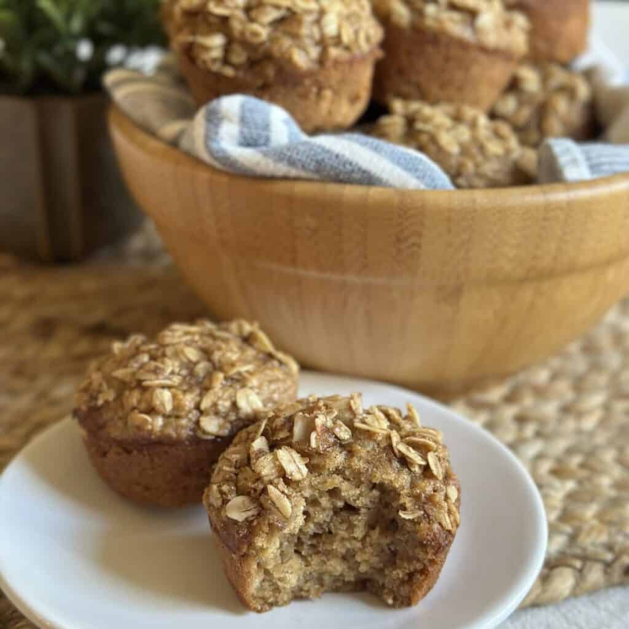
[request] What's the spatial distance between the bitten muffin located at (334,503) and the point at (194,23)? Tell me briefly.
[reply] Looks like 18.0 cm.
[request] Can you tell if the bitten muffin located at (334,503) is more than 50 cm away from the camera?
[reply] no
[request] Guess how far the point at (471,505) is from the lens. Tell me briefly.
[reply] Around 41.0 cm.
[request] In three-dimensional space, how far apart are the point at (471,505) and the point at (464,373)? Tell me briefly.
[reply] About 8.8 cm, straight-line.
[request] Find the depth of the point at (194,23). Tell me briefly.
[reply] 46.3 cm.
[request] How far away does the point at (464,373) sit from the point where this was shot? Answer in a sentence.
[reply] The depth is 49.1 cm.
